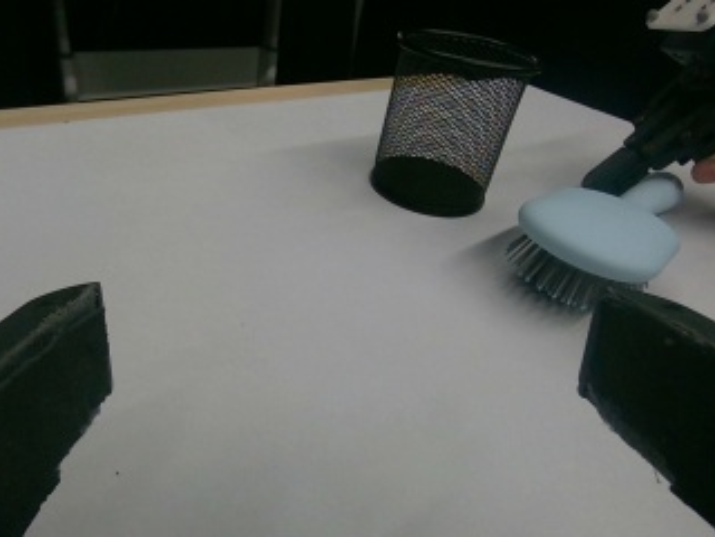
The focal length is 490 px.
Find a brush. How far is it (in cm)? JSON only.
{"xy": [595, 242], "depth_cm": 23.6}
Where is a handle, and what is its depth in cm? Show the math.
Location: (655, 195)
Opposite edges: (644, 180), (668, 210)
Size in pixels = sqrt((668 - 644)^2 + (210 - 180)^2) = 38 px
Physical size ≈ 2.6 cm
Depth = focal length * physical size / size in pixels = 490 * 2.6 / 38 = 33.5 cm
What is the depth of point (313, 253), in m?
0.267
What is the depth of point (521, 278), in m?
0.275
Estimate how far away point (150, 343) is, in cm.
19.9
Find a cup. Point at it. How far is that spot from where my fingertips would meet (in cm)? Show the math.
Where the fingertips would meet: at (345, 296), depth ≈ 11.2 cm
Cup: at (463, 72), depth ≈ 27.2 cm
Ahead = object depth - fingertip depth = 27.2 - 11.2 = 16.0 cm
Right of the fingertips ≈ 8.2 cm
Down from the fingertips ≈ -11.6 cm
Straight-line distance = sqrt(ahead^2 + right^2 + down^2) = sqrt(16.0^2 + 8.2^2 + (-11.6)^2) = 21.4 cm
